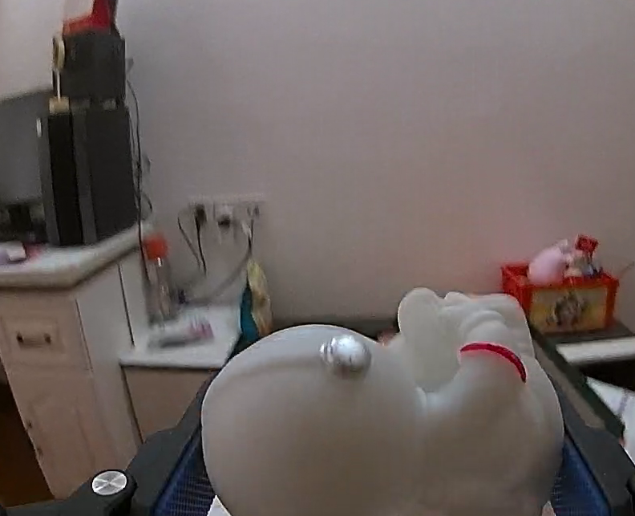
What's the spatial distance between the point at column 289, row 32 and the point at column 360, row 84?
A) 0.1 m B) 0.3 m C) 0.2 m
B
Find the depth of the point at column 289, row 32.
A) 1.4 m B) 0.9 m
A
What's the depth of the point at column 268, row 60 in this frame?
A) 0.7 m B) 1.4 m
B
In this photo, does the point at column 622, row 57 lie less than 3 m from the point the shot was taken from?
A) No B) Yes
B
